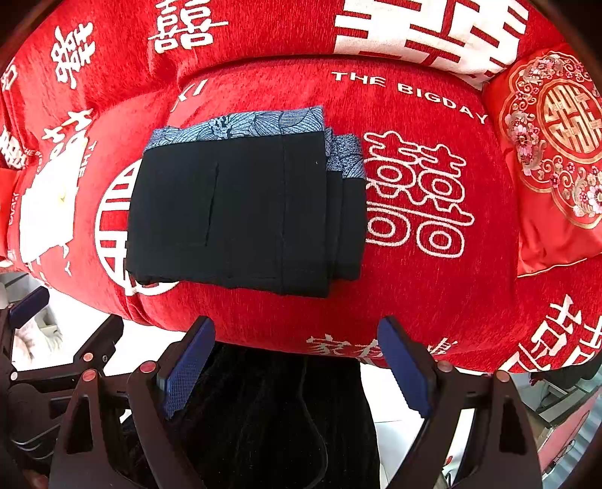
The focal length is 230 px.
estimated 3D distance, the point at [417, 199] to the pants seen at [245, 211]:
21cm
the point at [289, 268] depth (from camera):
23cm
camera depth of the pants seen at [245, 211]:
23cm
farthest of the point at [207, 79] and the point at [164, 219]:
the point at [207, 79]
